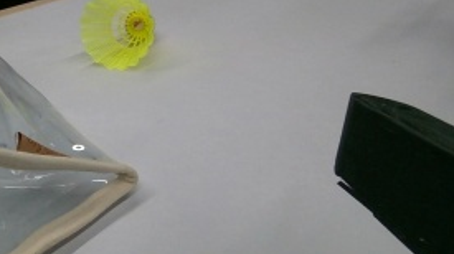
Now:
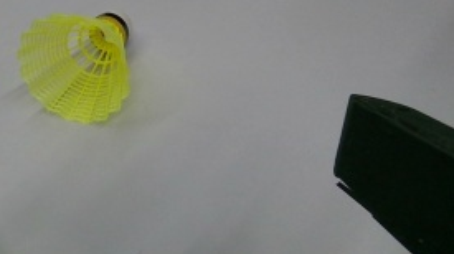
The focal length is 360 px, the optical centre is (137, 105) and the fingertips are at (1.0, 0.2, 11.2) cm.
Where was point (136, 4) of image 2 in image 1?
[160, 17]
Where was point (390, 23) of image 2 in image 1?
[343, 26]
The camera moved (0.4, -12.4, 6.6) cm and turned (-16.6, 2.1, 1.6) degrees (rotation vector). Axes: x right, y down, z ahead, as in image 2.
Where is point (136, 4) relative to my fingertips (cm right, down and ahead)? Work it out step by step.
Same point in image 1: (160, 17)
Lens distortion: small
Corrected for the turn = (160, 17) rotated by (16.6, -2.1, -1.6) degrees = (144, -106)
Parallax in y = -106 - 4 = -110 px
Pixels from centre = -106 - 105 = -211 px
Depth = (focal length × move down - pixels from centre × move ahead) / parallax = (360 × (-12.4) - (-211) × 6.6) / (-110) = (-4464 - (-1392.6)) / (-110) = -3071.4 / (-110) = 27.9 cm
Right of the camera = (x - centre x) × depth / focal length = (136 - 137) × 27.9 / 360 = -0.1 cm
Down from the camera = (y - centre y) × depth / focal length = (4 - 105) × 27.9 / 360 = -7.8 cm
Offset = (right, down, depth) - fingertips = (-0.1, -7.8, 27.9) - (1.0, 0.2, 11.2) = (-1.1, -8.0, 16.7) cm
Would the fingertips close on that exact spot? no
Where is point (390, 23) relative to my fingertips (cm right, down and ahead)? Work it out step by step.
Same point in image 1: (343, 26)
Lens distortion: small
Corrected for the turn = (343, 26) rotated by (16.6, -2.1, -1.6) degrees = (345, -98)
Parallax in y = -98 - 23 = -121 px
Pixels from centre = -98 - 105 = -203 px
Depth = (focal length × move down - pixels from centre × move ahead) / parallax = (360 × (-12.4) - (-203) × 6.6) / (-121) = (-4464 - (-1339.8)) / (-121) = -3124.2 / (-121) = 25.8 cm
Right of the camera ≈ 18.4 cm
Down from the camera ≈ -5.9 cm
Offset = (right, down, depth) - fingertips = (18.4, -5.9, 25.8) - (1.0, 0.2, 11.2) = (17.4, -6.1, 14.6) cm
Would the fingertips close on that exact spot? no
